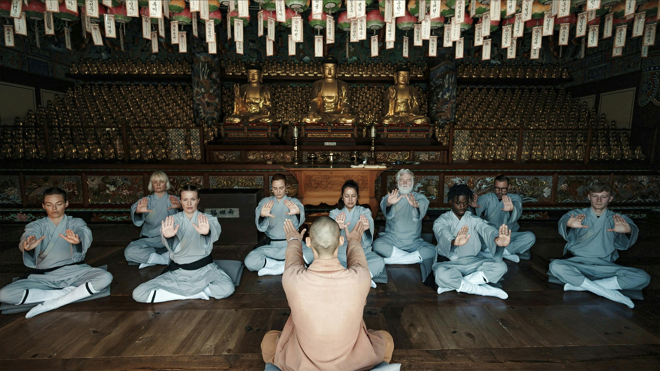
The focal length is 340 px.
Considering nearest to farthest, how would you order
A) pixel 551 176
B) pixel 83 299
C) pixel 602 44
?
1. pixel 83 299
2. pixel 551 176
3. pixel 602 44

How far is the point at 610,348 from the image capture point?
257cm

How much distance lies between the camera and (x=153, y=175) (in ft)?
14.6

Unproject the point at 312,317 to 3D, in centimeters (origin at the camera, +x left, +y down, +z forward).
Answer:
(10, 71, 183)

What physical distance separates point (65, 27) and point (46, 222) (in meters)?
3.86

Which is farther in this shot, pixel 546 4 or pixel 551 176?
pixel 551 176

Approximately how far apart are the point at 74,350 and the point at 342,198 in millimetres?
2855

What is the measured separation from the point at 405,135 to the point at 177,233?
5.71 meters

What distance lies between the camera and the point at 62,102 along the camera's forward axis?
28.3ft

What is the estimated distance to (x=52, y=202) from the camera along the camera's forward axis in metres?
3.16

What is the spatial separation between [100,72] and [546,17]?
10.4 metres

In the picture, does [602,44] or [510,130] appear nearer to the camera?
[510,130]

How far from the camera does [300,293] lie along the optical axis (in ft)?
6.02

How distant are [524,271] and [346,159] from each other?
4370 mm

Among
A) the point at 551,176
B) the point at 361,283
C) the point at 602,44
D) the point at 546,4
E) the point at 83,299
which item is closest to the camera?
the point at 361,283

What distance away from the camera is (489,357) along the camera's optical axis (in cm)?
246

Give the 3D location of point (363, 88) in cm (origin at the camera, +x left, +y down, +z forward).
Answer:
(-97, -281, 984)

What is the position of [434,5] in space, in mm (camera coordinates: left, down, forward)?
(-1304, -2249, 4273)

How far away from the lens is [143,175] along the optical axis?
6.50 meters

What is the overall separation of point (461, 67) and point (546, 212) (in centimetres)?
506

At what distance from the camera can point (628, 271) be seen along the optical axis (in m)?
3.37

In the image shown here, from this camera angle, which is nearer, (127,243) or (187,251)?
(187,251)

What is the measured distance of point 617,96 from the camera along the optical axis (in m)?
8.19
